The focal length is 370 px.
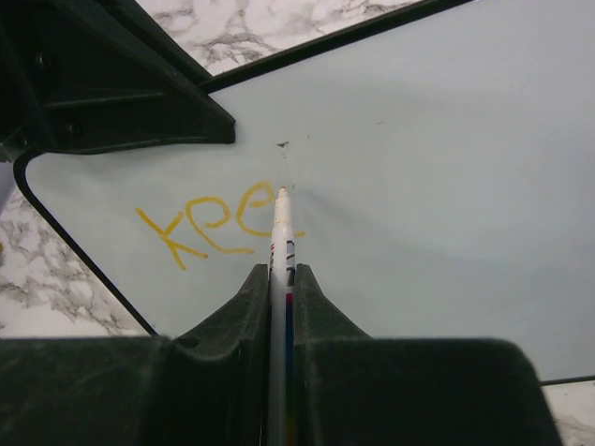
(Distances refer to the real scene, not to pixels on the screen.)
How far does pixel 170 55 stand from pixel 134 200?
85 millimetres

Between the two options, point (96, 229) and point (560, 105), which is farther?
point (96, 229)

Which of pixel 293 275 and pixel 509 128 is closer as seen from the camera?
pixel 293 275

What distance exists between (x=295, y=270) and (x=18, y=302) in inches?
21.36

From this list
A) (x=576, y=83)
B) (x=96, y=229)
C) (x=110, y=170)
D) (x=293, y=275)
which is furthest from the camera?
(x=96, y=229)

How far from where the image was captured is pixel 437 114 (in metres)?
0.167

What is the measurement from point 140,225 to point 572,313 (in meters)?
0.298

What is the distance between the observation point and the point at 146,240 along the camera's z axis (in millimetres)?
230

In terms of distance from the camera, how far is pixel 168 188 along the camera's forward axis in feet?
0.670

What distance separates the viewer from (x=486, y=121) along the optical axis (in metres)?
0.168

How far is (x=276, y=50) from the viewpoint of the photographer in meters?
0.482

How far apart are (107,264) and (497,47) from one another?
24.8cm

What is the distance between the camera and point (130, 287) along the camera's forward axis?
257mm

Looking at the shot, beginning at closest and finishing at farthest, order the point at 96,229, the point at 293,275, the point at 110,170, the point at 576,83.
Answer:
the point at 293,275
the point at 576,83
the point at 110,170
the point at 96,229

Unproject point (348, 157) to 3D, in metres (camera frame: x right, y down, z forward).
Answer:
(0.025, -0.033, 0.185)

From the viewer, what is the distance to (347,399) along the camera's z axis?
34 mm

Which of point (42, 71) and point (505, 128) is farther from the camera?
point (505, 128)

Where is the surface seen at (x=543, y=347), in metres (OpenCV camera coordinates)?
(0.191, 0.096, 0.279)

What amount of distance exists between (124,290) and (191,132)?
14.3 cm

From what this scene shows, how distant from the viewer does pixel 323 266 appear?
0.238 meters

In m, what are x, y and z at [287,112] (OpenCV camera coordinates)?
(-0.005, -0.052, 0.173)

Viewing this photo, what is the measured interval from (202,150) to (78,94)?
5.8 cm

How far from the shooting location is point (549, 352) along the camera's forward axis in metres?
0.283
